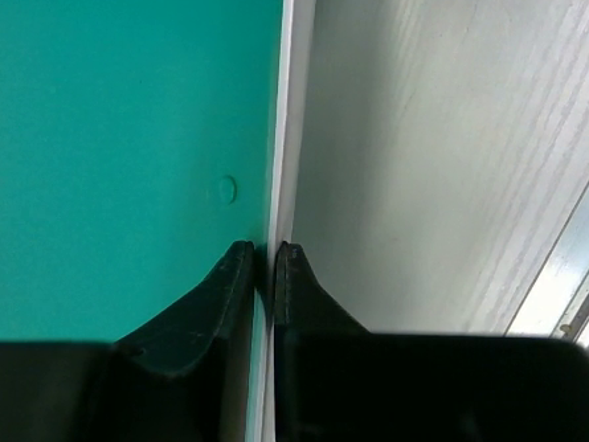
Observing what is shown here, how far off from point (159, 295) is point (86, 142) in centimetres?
7.9

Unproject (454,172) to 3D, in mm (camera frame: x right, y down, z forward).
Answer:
(64, -19, 207)

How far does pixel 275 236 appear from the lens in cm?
13.6

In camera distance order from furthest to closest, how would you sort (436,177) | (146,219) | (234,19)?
(146,219) > (436,177) > (234,19)

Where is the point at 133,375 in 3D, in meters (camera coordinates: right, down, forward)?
(-0.013, 0.013, 0.043)

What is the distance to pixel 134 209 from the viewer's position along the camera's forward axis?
0.235 m

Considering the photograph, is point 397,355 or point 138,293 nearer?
point 397,355

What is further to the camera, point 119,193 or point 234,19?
point 119,193

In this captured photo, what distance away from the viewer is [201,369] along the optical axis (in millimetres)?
64

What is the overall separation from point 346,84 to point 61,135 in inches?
5.44

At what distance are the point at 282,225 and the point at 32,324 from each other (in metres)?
0.213

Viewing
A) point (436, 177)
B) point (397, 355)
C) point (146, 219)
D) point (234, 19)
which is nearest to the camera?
point (397, 355)

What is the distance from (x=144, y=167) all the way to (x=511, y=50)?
6.18 inches

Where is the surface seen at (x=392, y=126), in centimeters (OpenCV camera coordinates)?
(4.0, -3.9, 21.0)

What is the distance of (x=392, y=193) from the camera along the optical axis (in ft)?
0.712

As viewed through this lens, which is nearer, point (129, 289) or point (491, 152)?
point (491, 152)

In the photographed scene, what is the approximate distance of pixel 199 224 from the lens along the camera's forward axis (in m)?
0.220

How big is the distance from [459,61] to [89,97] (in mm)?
161

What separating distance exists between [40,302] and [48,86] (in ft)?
0.383

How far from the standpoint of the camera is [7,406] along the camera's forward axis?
1.25 inches

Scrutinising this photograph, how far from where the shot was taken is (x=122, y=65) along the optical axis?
220 mm

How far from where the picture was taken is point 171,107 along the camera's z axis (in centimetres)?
21.3

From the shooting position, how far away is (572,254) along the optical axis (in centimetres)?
20.2
